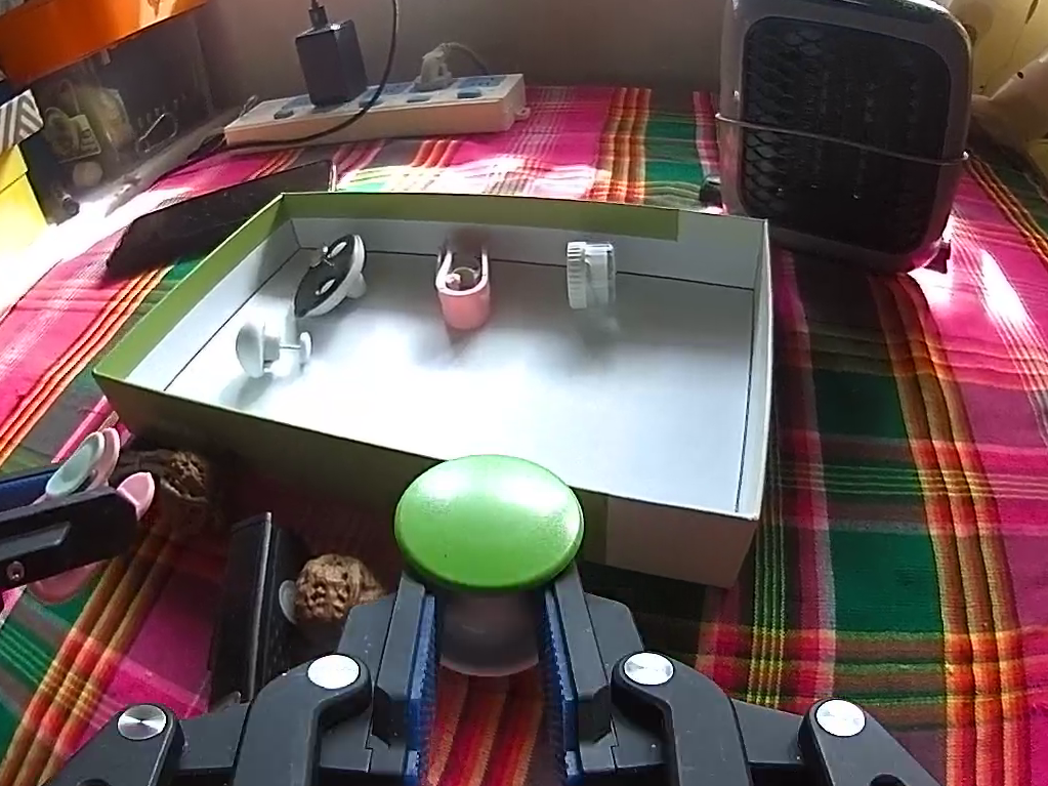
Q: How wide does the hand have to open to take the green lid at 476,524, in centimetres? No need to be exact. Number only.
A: 3
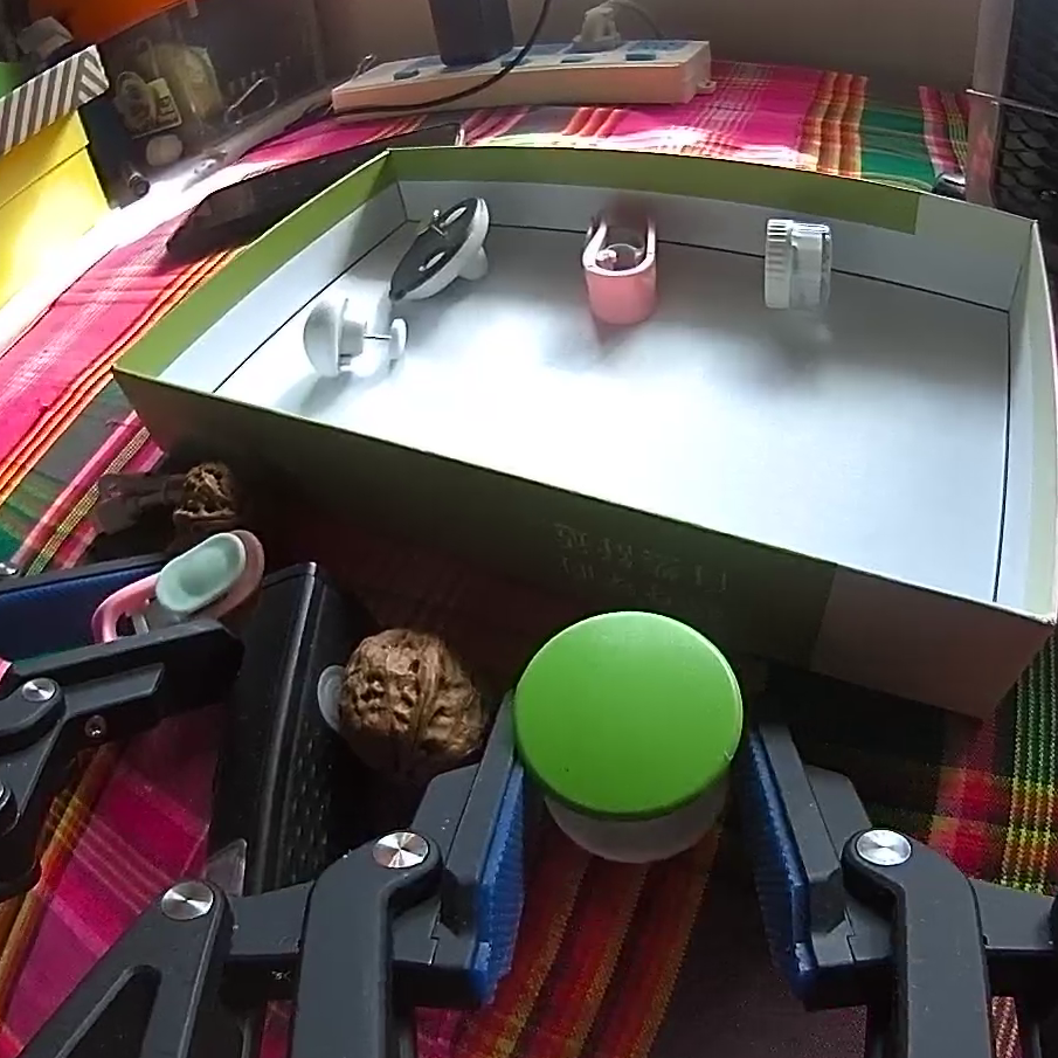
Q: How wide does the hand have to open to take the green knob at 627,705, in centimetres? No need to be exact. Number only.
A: 3
